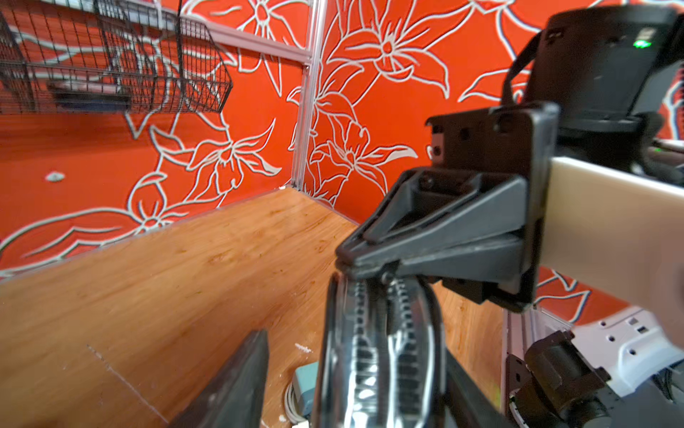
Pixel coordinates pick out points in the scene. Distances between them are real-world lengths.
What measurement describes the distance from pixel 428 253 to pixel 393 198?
3.7 cm

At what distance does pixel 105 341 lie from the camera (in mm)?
337

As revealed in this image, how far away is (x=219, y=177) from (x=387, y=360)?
694mm

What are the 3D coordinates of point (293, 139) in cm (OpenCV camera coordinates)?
(-18.2, -21.9, 83.5)

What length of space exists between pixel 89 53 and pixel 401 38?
618mm

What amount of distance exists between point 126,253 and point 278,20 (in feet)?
1.991

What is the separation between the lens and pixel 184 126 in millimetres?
534

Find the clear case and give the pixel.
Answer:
[382, 370]

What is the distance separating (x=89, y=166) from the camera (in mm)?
430

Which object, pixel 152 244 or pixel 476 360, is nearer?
pixel 476 360

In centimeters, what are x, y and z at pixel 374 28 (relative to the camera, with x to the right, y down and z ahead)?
(7.5, -44.8, 64.2)

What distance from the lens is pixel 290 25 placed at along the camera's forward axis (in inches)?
25.54

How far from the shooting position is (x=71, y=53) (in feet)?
1.168

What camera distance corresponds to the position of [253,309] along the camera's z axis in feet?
1.407

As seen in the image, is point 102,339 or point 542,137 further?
point 102,339

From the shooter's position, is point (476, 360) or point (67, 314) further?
point (476, 360)

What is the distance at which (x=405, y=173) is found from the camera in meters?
0.147

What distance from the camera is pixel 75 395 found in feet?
0.936
